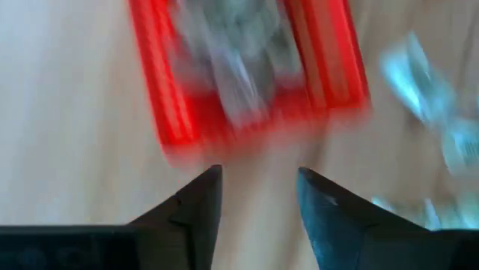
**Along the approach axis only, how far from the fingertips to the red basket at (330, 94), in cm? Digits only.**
5.0

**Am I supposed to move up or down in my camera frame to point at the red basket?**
up

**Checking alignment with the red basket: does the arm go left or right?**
right

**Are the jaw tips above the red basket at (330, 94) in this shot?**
no

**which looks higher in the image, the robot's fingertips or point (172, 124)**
point (172, 124)

